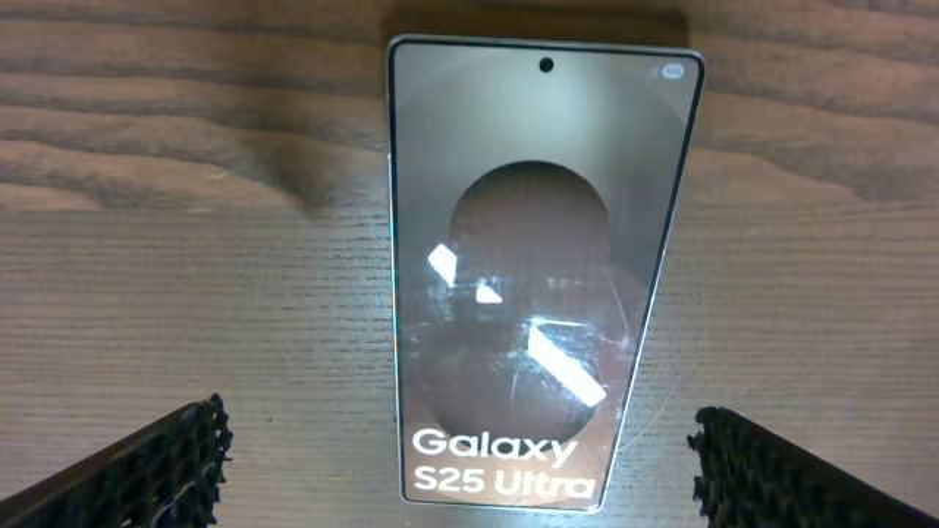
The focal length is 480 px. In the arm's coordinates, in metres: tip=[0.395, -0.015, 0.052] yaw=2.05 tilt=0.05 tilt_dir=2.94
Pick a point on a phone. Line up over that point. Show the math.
Phone: pixel (543, 125)
Where the gripper would land: (465, 309)
Gap right in the image ≈ 0.020 m
Gap up in the image ≈ 0.053 m
Image right, in the arm's axes = (cos(yaw), sin(yaw)) = (cos(2.05), sin(2.05)) = (-0.461, 0.887)
Image up, in the arm's axes = (-sin(yaw), cos(yaw)) = (-0.887, -0.461)
Move = gap right × image right + gap up × image up = 0.020 × (-0.461, 0.887) + 0.053 × (-0.887, -0.461) = (-0.056, -0.007) m
Goal = tip + move = (0.395, -0.015) + (-0.056, -0.007) = (0.339, -0.022) m
Distance to move = √((-0.056)² + (-0.007)²) = 0.056 m
Already lined up (within 0.02 m)? 0.056 ≥ 0.02, so no
